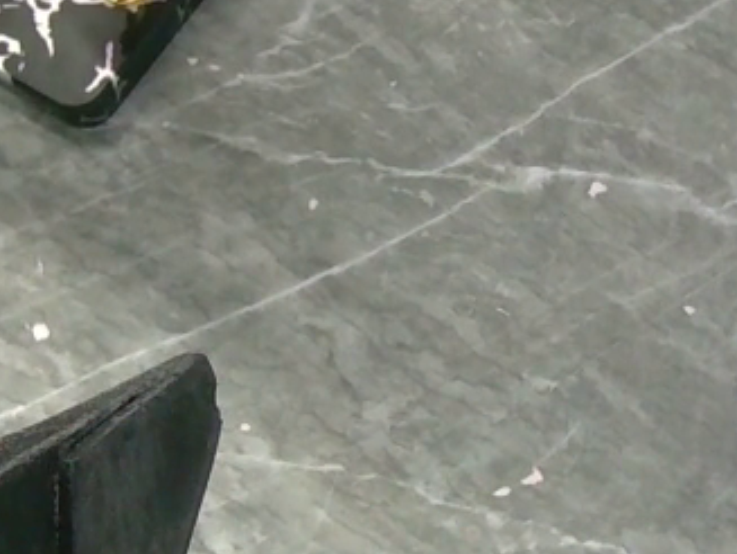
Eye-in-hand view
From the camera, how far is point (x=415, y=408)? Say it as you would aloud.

Forty-one centimetres.

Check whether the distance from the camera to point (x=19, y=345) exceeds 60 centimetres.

No.

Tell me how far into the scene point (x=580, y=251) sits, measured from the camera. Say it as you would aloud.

Forty-three centimetres.

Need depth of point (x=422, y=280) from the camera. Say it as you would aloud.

Forty-two centimetres.

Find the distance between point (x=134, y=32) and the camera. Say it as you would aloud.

Forty-three centimetres.

